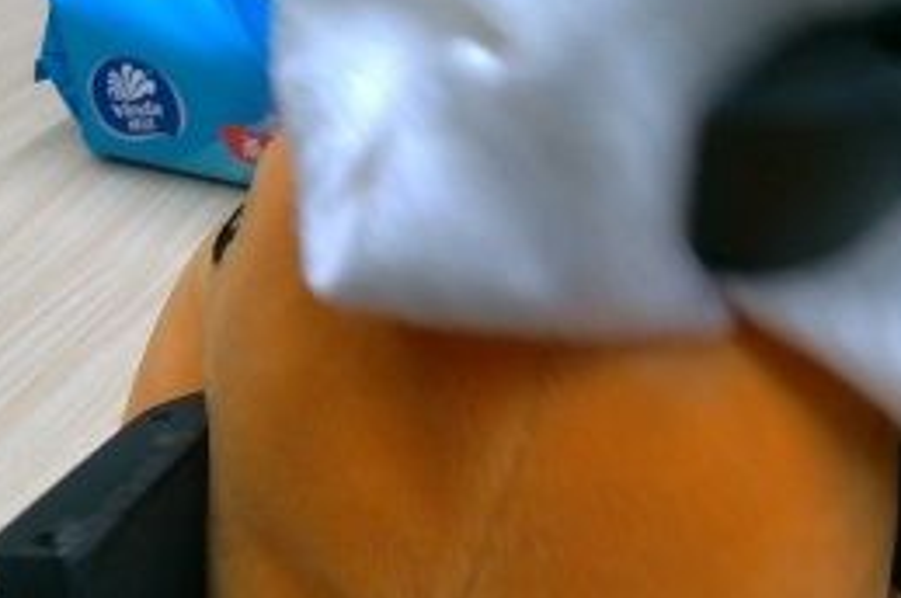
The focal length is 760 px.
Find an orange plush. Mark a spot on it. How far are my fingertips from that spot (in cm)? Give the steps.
Where the fingertips would meet: at (558, 426), depth: about 11.4 cm
Orange plush: at (551, 537), depth: about 5.9 cm
Ahead = object depth - fingertip depth = 5.9 - 11.4 = -5.5 cm
Right of the fingertips: about -0.5 cm
Down from the fingertips: about 0.5 cm
Total distance = sqrt(ahead^2 + right^2 + down^2) = sqrt((-5.5)^2 + (-0.5)^2 + 0.5^2) = 5.5 cm
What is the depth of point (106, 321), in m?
0.226
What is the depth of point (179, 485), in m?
0.074
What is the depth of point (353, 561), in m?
0.066
